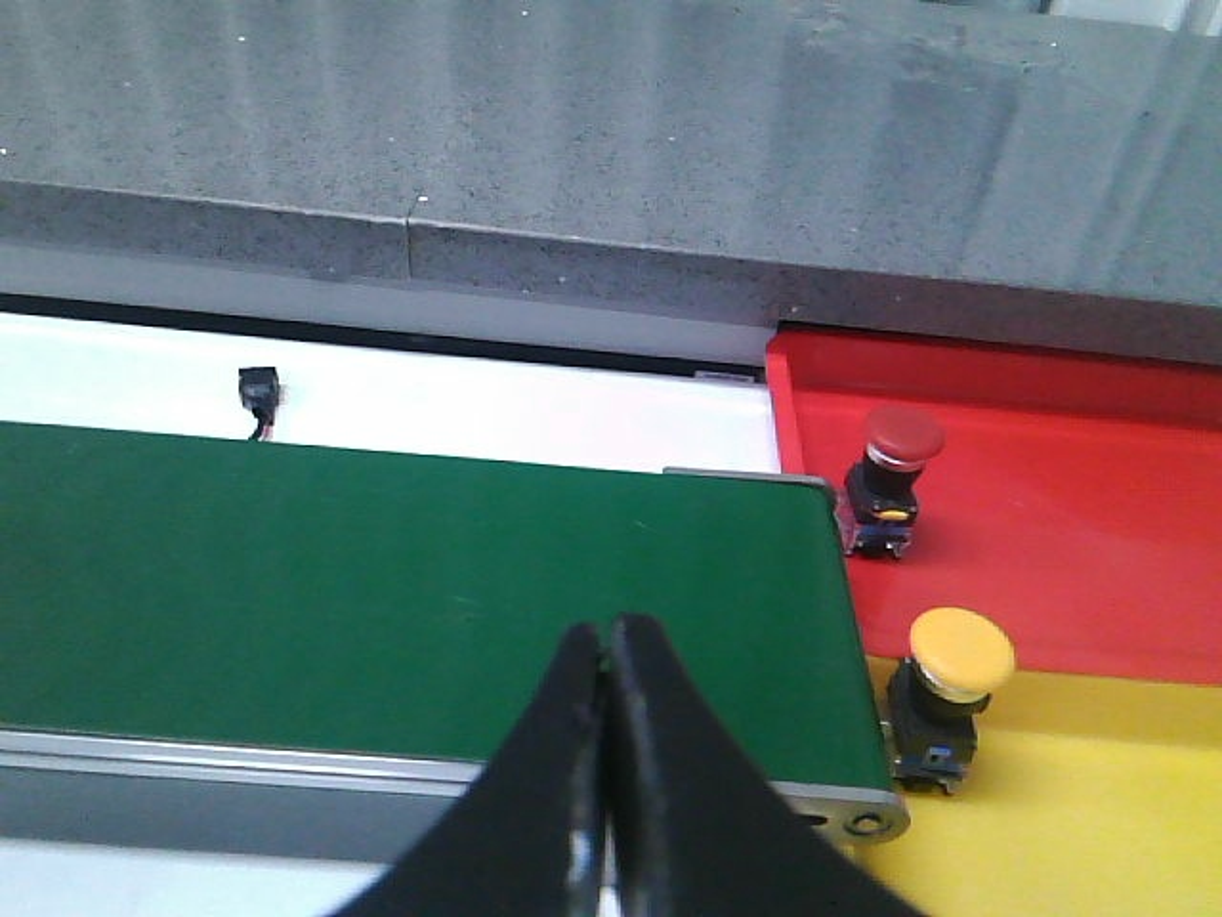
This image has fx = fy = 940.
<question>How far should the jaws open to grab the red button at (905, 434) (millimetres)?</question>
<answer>approx. 35 millimetres</answer>
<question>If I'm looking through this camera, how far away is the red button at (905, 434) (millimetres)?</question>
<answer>approx. 446 millimetres</answer>
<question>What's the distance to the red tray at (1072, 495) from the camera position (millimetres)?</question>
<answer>approx. 536 millimetres</answer>
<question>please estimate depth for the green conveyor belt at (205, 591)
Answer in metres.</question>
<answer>approx. 0.352 metres</answer>
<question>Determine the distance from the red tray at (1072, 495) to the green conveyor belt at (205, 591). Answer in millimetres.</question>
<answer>approx. 453 millimetres</answer>
